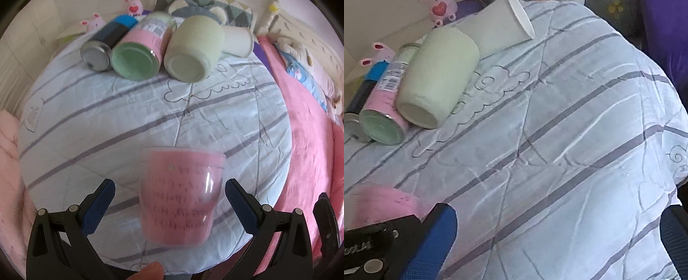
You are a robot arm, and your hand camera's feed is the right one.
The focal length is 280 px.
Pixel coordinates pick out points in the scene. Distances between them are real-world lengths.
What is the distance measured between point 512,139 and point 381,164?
18.8 centimetres

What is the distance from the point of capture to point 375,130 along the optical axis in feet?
1.076

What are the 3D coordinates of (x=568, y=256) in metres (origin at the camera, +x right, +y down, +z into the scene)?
(0.033, 0.078, 0.175)

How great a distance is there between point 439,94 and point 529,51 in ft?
0.404

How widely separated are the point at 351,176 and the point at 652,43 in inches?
22.76

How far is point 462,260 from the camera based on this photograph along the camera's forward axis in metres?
0.198

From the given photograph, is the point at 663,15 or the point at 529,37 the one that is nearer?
the point at 529,37

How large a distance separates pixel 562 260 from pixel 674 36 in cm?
48.1

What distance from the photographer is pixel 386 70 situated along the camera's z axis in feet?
1.132

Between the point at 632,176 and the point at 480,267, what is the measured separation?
130mm

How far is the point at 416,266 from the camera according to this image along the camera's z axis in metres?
0.082

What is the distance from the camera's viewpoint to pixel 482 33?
32.7cm

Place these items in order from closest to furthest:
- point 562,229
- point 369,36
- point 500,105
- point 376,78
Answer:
point 562,229 < point 500,105 < point 376,78 < point 369,36

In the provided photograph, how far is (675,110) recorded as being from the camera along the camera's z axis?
0.313m

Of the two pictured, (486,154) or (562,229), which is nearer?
(562,229)

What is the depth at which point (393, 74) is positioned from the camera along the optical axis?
33.4 cm

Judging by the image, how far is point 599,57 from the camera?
276mm

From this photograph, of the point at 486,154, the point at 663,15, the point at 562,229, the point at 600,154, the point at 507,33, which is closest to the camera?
the point at 562,229

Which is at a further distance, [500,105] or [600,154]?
[500,105]

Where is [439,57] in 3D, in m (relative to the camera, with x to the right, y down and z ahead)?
(-0.087, -0.091, 0.300)

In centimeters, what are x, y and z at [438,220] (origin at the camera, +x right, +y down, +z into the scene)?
(-3.1, 3.1, 10.4)

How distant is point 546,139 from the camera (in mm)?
236

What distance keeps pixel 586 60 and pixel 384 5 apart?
5.566 feet
